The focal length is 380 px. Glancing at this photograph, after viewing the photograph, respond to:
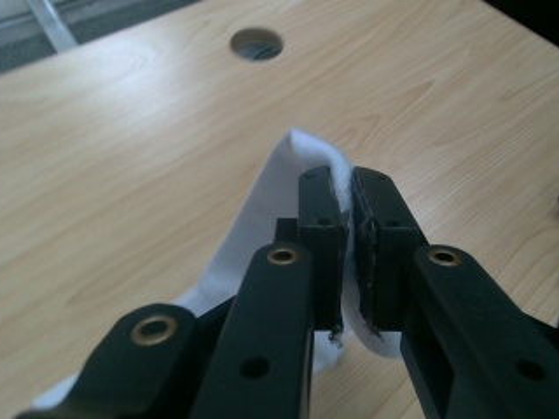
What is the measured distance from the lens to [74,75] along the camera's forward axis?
1.061ft

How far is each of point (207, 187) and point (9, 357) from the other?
14.4cm

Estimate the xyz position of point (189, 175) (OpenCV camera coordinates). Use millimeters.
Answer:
(-63, -24, 275)

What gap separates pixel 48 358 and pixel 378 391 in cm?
18.0

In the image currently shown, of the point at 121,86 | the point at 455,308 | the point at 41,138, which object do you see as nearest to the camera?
the point at 455,308

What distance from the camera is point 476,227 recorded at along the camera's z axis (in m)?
0.255

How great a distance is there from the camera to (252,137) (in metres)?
0.294

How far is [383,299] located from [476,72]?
0.336 m

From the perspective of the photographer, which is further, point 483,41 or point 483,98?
point 483,41

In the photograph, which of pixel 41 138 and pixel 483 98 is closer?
pixel 41 138

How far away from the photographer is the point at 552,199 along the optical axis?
26.8cm

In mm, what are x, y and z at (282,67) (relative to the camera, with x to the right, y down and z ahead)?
(3, -126, 335)

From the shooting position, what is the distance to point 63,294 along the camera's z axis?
232 millimetres

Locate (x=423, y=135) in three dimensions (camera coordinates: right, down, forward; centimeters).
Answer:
(11.8, -6.0, 29.8)

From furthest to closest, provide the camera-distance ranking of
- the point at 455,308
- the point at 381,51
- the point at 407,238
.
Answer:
1. the point at 381,51
2. the point at 407,238
3. the point at 455,308

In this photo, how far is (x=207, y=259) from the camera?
243mm

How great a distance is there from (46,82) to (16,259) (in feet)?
0.507

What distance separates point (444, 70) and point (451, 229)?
6.68 inches

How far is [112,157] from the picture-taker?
0.282 m

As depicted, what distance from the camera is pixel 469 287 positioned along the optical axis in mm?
64

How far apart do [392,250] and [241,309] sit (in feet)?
0.121

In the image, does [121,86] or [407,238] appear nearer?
[407,238]

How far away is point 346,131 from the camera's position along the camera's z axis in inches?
11.72
